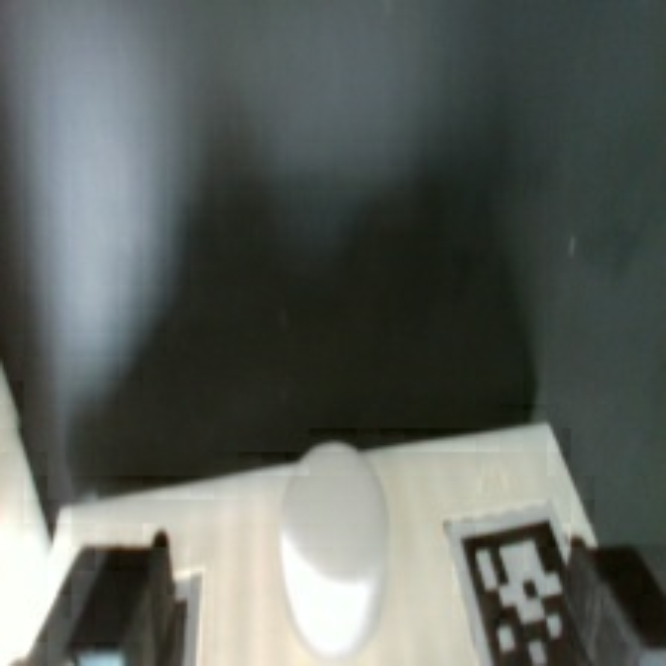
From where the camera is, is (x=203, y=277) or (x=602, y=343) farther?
(x=602, y=343)

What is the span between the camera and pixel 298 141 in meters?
0.083

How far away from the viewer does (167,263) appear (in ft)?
0.286

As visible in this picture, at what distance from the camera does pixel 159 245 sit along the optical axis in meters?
0.086

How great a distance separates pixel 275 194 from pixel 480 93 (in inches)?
1.52

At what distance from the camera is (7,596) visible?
9.3 centimetres

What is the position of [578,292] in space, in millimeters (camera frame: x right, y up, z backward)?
(54, 4, -106)

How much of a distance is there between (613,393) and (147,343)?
11.1cm

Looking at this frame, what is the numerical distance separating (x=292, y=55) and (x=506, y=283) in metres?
0.054

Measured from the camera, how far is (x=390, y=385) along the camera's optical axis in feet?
0.349

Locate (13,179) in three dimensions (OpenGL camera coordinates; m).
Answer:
(-0.053, 0.014, -0.077)

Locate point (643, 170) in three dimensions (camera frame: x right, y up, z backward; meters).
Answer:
(0.063, 0.018, -0.097)

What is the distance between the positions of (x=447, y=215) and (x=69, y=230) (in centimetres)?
6.9

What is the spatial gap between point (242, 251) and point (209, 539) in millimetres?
31

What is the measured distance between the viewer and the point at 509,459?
100 mm

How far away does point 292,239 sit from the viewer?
90 mm

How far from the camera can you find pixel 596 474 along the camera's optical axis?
13.0cm

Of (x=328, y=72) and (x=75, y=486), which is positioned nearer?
(x=328, y=72)

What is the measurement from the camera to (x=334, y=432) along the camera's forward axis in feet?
0.358

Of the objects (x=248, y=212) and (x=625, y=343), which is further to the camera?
(x=625, y=343)
